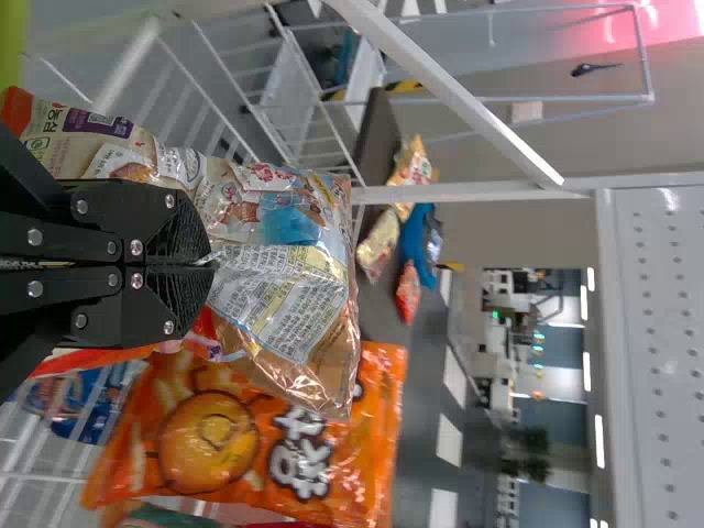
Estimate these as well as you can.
When the spot at (673, 206) and the beige bag near (275, 292) are compared by camera distance, the farther is the spot at (673, 206).
In this photo, of the spot at (532, 257) and the spot at (609, 248), the more distant one is the spot at (532, 257).
From the lens, the spot at (380, 67) is about 2137 mm away.
Measured in 3D, the distance from the spot at (141, 405) to the beige bag near (275, 292) is 183 mm.
